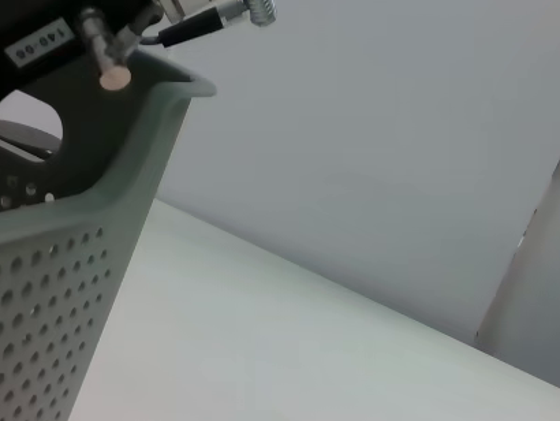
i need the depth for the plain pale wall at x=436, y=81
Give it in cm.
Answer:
77.9
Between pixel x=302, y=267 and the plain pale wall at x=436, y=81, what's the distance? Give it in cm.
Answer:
22.3
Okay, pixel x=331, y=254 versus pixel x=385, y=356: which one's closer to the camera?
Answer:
pixel x=385, y=356
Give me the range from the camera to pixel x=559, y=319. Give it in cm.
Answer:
79.1
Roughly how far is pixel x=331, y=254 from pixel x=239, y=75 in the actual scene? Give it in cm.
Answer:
19.8
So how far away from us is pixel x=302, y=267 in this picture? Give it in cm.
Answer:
83.4
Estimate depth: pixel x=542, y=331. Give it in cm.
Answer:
79.5
